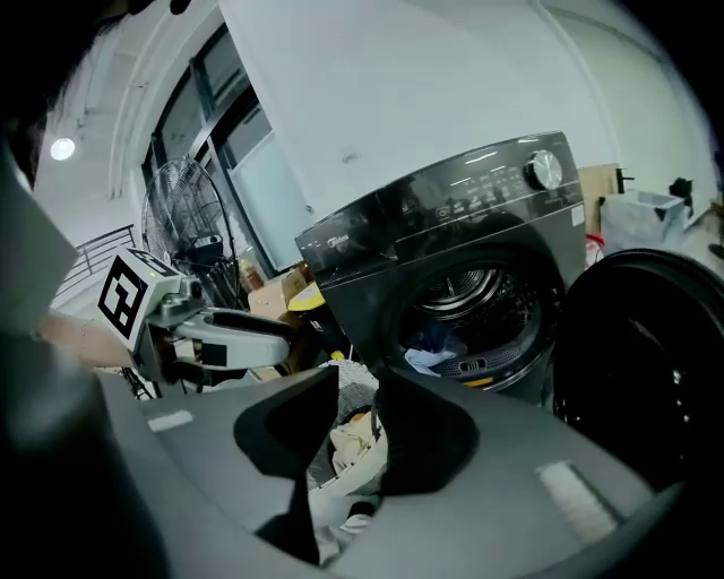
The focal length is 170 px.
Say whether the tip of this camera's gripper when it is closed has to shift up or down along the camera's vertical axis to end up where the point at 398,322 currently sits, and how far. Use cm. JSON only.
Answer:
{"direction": "down", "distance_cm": 3.5}

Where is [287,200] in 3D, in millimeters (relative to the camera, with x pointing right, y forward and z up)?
(-648, 1416, 772)

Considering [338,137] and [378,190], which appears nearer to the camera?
[378,190]

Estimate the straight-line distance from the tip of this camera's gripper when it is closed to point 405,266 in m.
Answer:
0.230

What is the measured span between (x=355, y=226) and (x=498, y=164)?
25.9 cm

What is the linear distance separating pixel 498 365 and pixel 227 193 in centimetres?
241.0

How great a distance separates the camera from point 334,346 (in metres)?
1.126

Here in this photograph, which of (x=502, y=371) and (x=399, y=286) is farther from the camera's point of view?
(x=502, y=371)

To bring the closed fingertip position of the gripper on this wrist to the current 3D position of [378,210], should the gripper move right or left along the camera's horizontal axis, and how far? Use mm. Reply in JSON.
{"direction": "right", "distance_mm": 40}

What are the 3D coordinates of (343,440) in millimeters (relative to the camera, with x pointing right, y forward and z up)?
(-57, 506, -581)

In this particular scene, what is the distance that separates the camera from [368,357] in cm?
46.7

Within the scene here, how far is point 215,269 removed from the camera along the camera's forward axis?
2.128 ft

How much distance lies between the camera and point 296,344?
1.203m

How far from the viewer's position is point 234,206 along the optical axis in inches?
58.55

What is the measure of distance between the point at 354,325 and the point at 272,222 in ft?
5.257

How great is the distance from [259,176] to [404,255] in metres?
1.801

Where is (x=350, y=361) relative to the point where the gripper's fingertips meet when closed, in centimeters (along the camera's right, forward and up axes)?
(-2.4, 48.4, -22.6)

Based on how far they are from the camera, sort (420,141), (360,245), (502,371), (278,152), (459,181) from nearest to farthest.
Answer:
(459,181), (360,245), (502,371), (420,141), (278,152)

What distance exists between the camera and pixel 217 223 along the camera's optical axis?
5.654 feet

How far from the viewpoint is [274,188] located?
54.68 inches

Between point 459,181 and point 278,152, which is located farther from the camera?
point 278,152

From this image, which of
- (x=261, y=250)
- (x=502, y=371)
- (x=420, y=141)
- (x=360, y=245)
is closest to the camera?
(x=360, y=245)

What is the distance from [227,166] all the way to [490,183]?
7.680 feet

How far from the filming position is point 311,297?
3.180 feet

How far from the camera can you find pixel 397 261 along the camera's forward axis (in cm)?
30.0

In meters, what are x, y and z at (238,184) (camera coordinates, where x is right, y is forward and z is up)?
(-1.289, 1.456, 1.070)

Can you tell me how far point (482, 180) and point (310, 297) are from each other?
93.5cm
